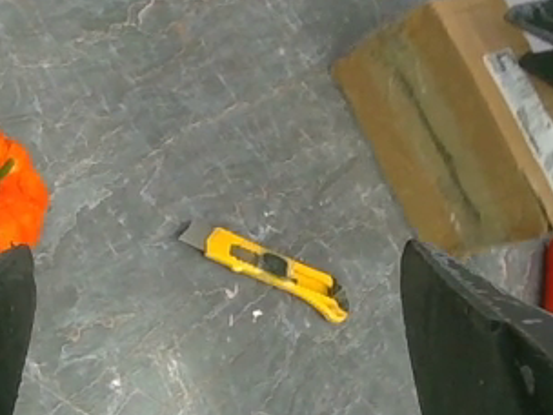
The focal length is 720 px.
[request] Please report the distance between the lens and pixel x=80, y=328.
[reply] 398 millimetres
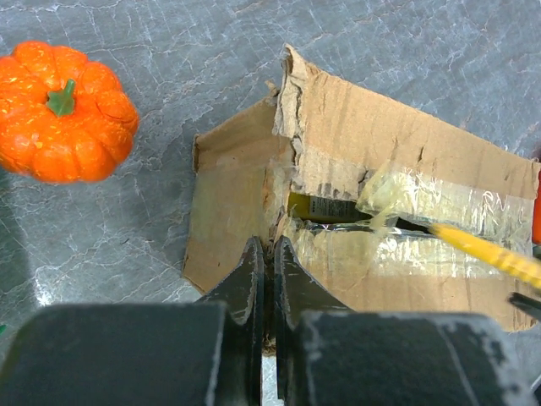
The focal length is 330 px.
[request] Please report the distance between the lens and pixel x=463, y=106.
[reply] 414 millimetres
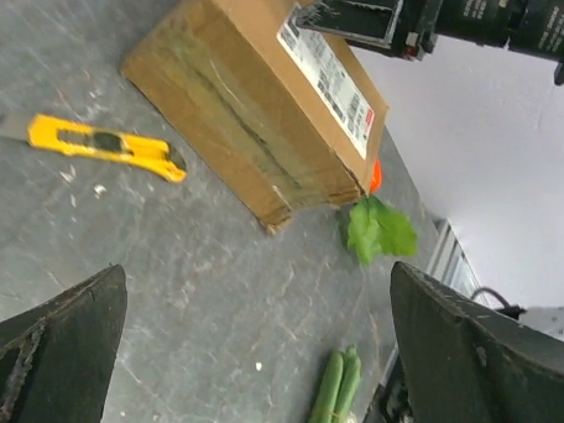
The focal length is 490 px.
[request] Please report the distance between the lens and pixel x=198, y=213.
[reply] 415 millimetres
